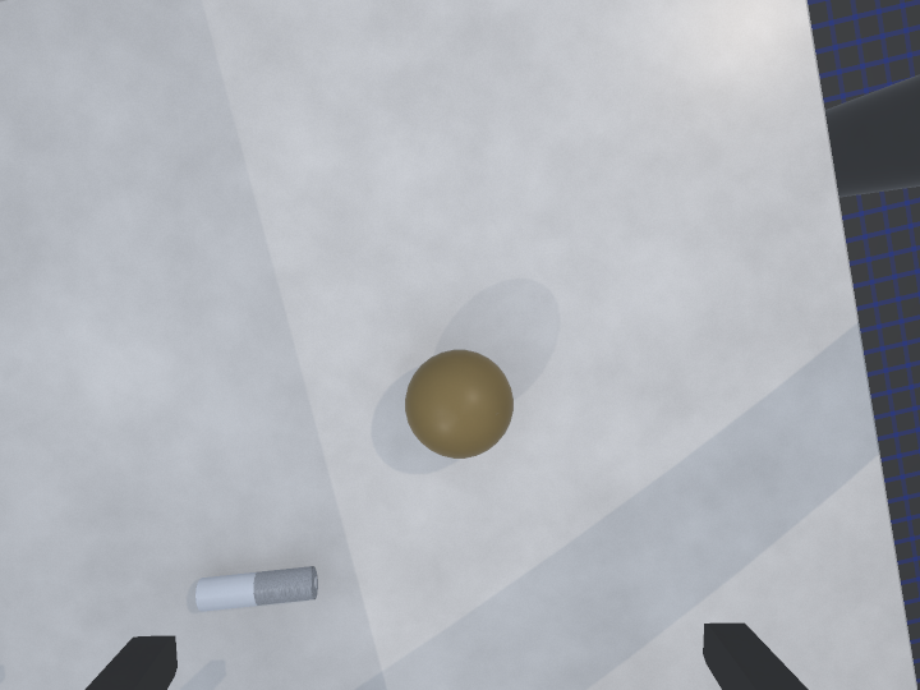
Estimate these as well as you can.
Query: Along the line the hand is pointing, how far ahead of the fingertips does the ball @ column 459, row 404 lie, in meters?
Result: About 0.221 m.
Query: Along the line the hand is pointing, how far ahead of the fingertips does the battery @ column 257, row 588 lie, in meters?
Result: About 0.260 m.
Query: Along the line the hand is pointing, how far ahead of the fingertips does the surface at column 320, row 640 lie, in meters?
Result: About 0.276 m.
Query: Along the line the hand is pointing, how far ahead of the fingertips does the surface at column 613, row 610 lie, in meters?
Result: About 0.274 m.
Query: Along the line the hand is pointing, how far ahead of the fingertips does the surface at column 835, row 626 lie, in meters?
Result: About 0.272 m.
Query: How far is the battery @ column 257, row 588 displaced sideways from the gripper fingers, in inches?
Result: 4.0 in left.
